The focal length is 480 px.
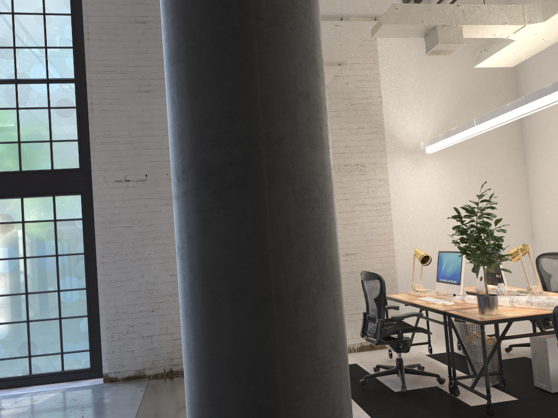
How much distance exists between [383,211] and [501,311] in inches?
94.3

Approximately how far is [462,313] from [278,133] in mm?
3229

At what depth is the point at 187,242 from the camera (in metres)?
1.42

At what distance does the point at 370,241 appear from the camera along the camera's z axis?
6111 mm

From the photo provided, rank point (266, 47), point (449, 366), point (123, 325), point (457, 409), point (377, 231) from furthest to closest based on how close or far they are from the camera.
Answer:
point (377, 231) → point (123, 325) → point (449, 366) → point (457, 409) → point (266, 47)

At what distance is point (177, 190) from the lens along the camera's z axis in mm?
1456

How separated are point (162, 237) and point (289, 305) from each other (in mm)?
4571

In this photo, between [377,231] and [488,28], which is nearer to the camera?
[488,28]

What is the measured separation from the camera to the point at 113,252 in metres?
5.58

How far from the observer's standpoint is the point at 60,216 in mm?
5806

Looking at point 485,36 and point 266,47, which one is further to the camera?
point 485,36

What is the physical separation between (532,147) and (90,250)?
5.80 metres

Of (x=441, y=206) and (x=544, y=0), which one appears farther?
(x=441, y=206)

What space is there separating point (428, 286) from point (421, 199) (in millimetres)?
1118

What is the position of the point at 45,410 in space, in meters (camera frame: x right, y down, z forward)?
(-2.25, 1.87, 4.66)

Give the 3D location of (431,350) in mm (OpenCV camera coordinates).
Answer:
(1757, 1540, 5556)

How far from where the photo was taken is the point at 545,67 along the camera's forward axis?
6.08 metres

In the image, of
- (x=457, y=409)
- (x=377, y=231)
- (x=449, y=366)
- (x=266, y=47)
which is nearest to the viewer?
(x=266, y=47)

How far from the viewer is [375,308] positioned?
4.60m

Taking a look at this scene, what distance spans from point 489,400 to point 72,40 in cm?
588

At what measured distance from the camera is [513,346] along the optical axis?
5.37m

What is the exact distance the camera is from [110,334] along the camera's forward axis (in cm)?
552

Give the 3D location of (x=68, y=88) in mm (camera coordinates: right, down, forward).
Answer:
(-2570, -1562, 5912)
